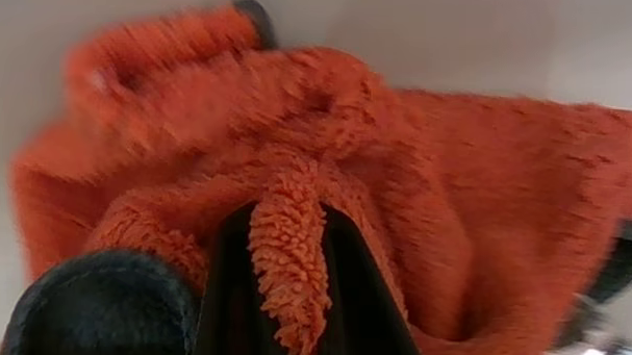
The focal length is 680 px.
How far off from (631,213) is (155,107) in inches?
3.52

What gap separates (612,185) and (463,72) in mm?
62

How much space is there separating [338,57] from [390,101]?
1.3cm

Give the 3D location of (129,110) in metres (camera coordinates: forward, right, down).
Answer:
(0.125, -0.035, -0.012)

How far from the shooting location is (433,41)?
17.0 centimetres

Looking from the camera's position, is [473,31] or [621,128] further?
[473,31]

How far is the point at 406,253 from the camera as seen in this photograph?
0.408 ft

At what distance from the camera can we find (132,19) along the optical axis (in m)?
0.14

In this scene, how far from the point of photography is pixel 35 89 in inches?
5.59

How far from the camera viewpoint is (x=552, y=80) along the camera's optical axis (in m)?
0.18

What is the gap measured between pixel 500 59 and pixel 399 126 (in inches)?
2.51

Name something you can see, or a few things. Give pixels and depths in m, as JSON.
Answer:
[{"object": "towel", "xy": [373, 144], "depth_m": 0.125}]

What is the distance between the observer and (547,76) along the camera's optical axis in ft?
0.60

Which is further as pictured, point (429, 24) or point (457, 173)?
point (429, 24)

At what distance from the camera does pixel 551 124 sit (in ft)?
0.43

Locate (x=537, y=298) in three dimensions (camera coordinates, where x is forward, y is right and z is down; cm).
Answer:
(12.1, 3.8, 2.1)

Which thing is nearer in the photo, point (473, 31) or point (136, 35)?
point (136, 35)

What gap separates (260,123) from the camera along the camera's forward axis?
4.98 inches
